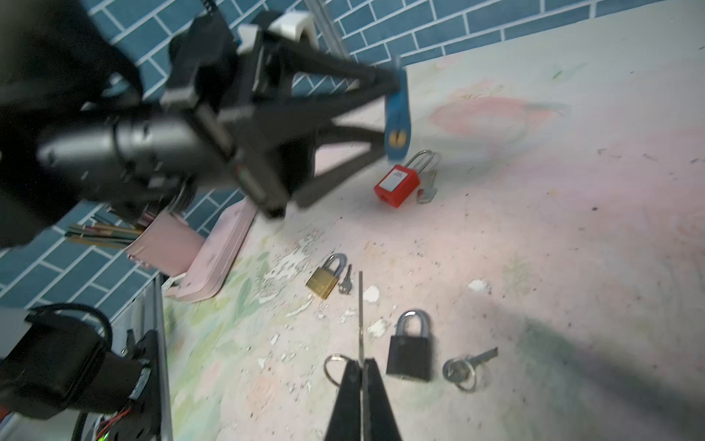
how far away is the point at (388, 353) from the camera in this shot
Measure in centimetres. 20.1 cm
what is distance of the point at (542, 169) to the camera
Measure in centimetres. 24.1 cm
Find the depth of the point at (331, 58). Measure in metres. 0.137 m
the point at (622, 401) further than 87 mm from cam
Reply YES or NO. YES
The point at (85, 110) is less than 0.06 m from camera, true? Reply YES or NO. NO
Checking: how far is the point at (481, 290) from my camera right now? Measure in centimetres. 20.4 cm
